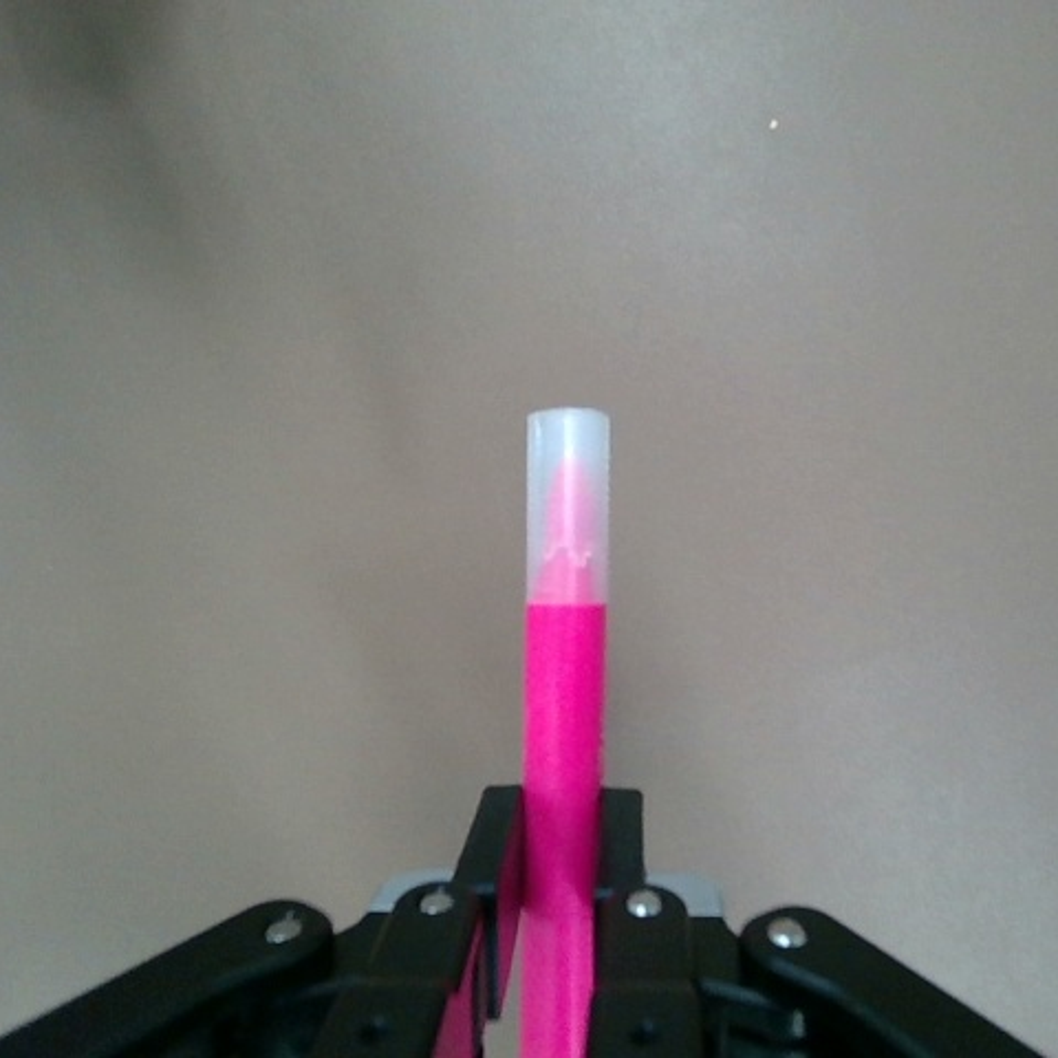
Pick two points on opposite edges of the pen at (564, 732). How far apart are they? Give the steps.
Physical size ~ 1.4 cm
Edges: (522, 732), (601, 733)
Size in pixels = sqrt((601 - 522)**2 + (733 - 732)**2) = 79 px
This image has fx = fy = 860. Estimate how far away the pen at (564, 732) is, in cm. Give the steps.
Depth = focal length * physical size / size in pixels = 860 * 1.4 / 79 = 15.2 cm
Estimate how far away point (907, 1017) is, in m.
0.094
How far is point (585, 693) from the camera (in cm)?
14.7
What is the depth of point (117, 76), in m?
0.329
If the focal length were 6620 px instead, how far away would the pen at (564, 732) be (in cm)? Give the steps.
Depth = focal length * physical size / size in pixels = 6620 * 1.4 / 79 = 117.3 cm
